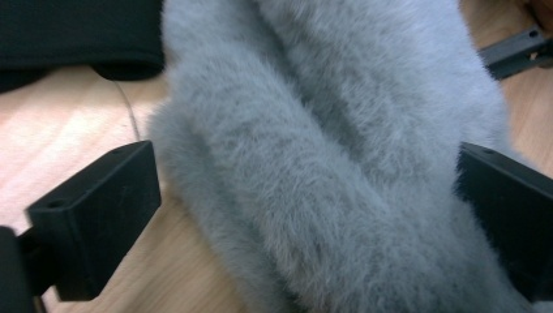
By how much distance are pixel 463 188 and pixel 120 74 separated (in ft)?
0.404

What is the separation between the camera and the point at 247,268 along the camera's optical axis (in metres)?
0.086

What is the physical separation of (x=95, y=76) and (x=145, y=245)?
69 mm

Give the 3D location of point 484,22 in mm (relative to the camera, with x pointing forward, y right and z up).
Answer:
(180, 133, 86)

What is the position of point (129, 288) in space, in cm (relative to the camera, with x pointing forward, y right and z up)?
(9.2, -4.8, -4.3)

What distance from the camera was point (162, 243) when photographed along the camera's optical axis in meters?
0.099

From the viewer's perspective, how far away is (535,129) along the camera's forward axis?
0.160 meters

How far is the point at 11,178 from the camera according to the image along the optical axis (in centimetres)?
9.4

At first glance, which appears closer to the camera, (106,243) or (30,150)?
(106,243)

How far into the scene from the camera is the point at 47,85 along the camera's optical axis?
10.5cm

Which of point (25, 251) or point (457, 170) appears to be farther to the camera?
point (457, 170)

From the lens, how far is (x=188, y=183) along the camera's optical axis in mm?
89

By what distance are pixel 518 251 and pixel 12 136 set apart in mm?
153

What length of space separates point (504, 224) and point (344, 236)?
3.7 centimetres

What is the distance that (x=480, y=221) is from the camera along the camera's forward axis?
72 millimetres

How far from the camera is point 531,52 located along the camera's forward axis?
0.122m

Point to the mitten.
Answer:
[326, 163]

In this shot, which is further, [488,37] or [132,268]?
[488,37]
